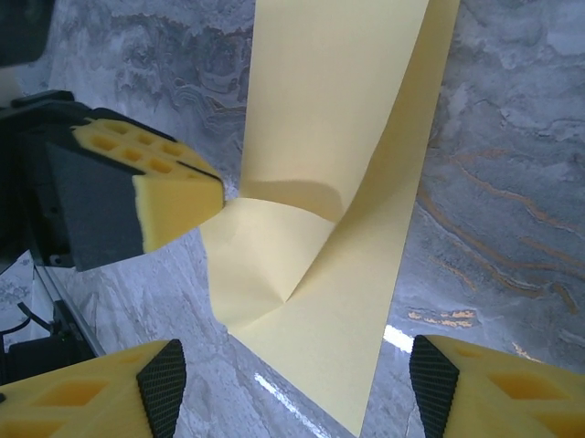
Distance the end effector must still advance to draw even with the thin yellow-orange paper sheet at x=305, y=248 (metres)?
Around 0.067 m to go.
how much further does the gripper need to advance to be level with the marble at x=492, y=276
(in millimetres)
Looks like 21 mm.
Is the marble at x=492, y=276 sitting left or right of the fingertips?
My answer: right.
